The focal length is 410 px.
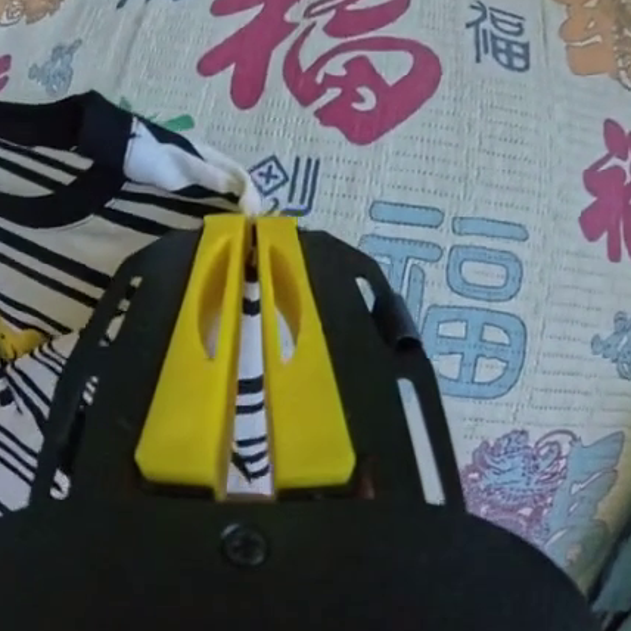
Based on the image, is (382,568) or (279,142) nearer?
(382,568)

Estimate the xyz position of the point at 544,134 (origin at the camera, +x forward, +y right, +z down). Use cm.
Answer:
(29.9, 19.8, -13.8)

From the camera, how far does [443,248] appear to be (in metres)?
0.303

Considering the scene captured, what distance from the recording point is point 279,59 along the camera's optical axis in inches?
11.74

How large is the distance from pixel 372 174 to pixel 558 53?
0.727ft

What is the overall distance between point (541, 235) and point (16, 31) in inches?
22.50

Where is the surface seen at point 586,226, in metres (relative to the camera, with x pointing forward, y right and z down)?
(0.302, 0.226, -0.061)

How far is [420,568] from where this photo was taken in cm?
5.2

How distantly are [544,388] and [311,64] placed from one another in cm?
32.2

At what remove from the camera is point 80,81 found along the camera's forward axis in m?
0.303

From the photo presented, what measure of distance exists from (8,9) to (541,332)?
65.2cm

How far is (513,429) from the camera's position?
30.9 centimetres

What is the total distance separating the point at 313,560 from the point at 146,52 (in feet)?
1.297

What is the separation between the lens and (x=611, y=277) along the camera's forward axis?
30.4cm

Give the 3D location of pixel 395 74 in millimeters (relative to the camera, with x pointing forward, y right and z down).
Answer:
(298, 72, -191)

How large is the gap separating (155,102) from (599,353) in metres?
0.431

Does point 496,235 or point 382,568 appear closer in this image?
point 382,568

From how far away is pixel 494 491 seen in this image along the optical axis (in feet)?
1.021

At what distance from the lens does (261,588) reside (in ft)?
0.158

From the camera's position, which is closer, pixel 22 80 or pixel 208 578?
pixel 208 578

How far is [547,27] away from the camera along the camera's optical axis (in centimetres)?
29.5
